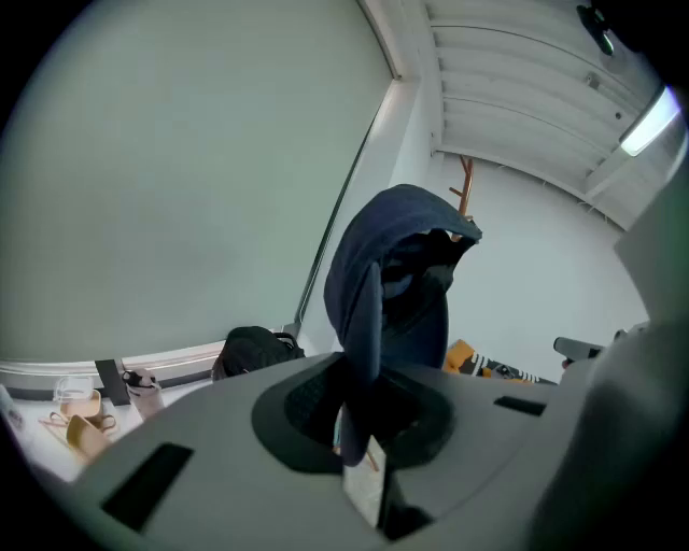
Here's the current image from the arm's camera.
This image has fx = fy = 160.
how far is point 303,271 from point 486,285 in real life
Use inches. Return JSON. -> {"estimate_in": 63.0}
how far away is point 301,128 from point 474,347
Use inches. Return JSON. -> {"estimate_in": 80.2}
I want to know how far point 236,305 is from point 227,318. Use inches. Return JSON. -> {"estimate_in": 2.5}
Seen from the camera, which is farther off, point 301,128 or point 303,271? Return JSON. -> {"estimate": "point 303,271"}
